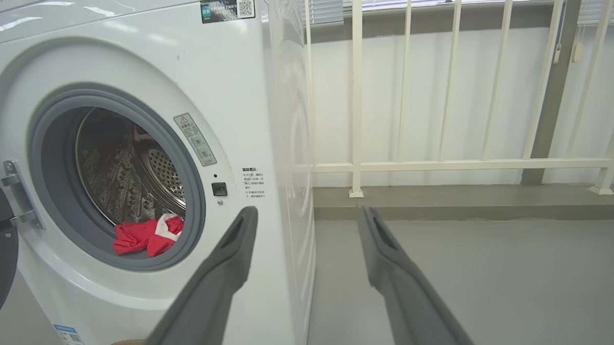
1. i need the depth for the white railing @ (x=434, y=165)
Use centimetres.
120.4 centimetres
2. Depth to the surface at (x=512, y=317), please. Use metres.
0.637 metres
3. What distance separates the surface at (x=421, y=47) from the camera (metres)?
1.140 metres
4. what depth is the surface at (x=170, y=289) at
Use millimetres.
460 millimetres
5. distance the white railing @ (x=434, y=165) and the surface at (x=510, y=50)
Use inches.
22.8 inches
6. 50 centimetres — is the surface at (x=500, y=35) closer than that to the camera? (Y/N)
N
